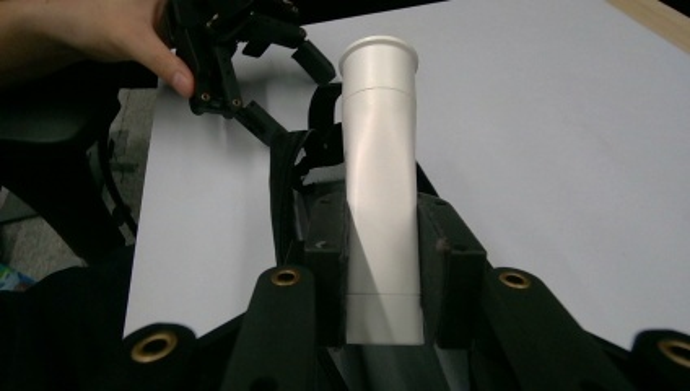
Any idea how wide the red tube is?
I don't see a red tube.

